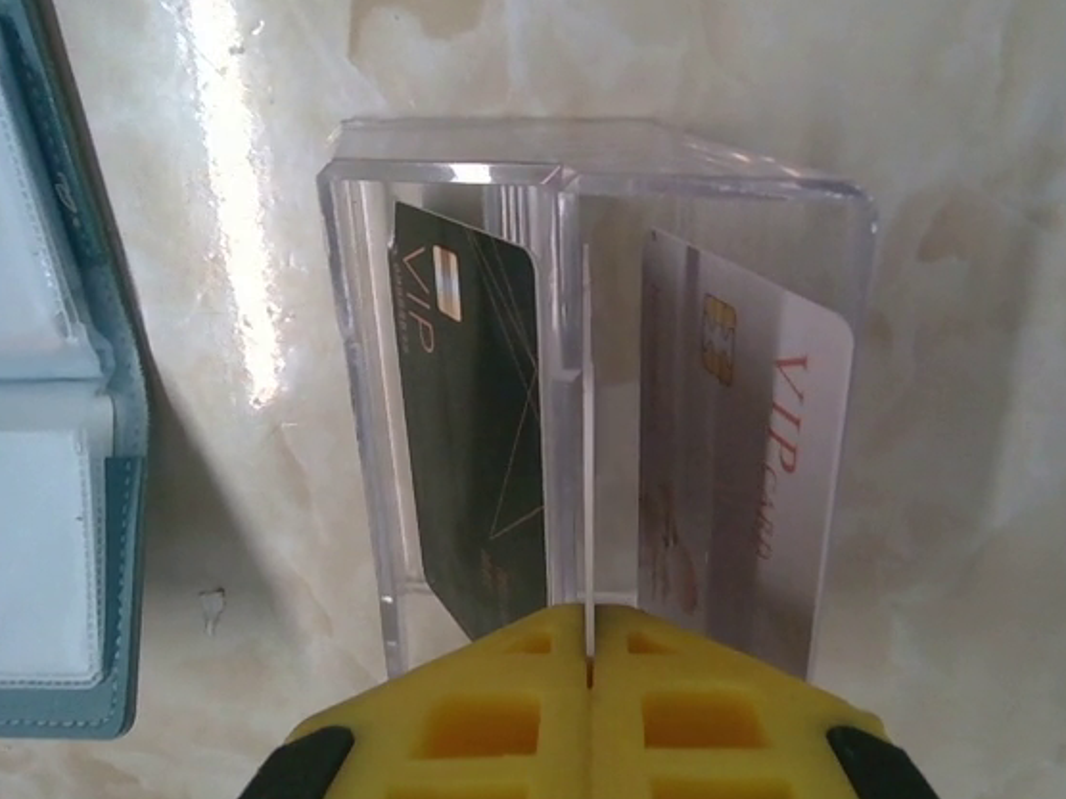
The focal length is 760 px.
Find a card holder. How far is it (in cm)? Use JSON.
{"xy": [62, 418], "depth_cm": 15.3}
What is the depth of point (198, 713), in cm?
20.2
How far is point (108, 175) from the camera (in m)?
0.148
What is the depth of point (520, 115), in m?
0.137
